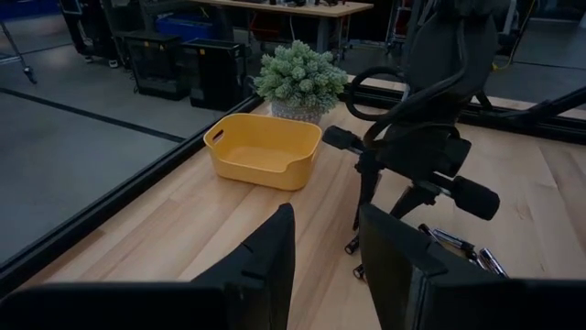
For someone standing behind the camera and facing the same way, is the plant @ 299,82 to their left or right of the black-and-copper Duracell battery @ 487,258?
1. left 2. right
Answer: 1
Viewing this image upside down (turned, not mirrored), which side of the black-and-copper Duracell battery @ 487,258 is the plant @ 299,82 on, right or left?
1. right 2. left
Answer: 1
